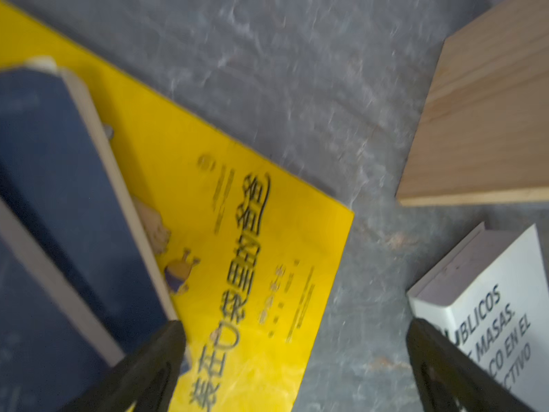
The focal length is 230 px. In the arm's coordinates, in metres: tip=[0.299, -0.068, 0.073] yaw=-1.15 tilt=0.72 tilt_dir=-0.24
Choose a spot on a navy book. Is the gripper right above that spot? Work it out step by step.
Navy book: pixel (46, 179)
Going straight down, the gripper lands at: (249, 301)
Error right in the picture ≈ -0.085 m
Error up in the picture ≈ 0.059 m
Picture right, in the arm's axes = (cos(yaw), sin(yaw)) = (cos(-1.15), sin(-1.15)) = (0.408, -0.913)
Picture up, in the arm's axes = (-sin(yaw), cos(yaw)) = (0.913, 0.408)
Move = error right * picture right + error up * picture up = -0.085 * (0.408, -0.913) + 0.059 * (0.913, 0.408) = (0.019, 0.102) m
New position = tip + move = (0.299, -0.068) + (0.019, 0.102) = (0.318, 0.034) m
Distance to move = sqrt(0.019^2 + 0.102^2) = 0.104 m
Lined up (within 0.02 m)? 0.104 >= 0.02, so no
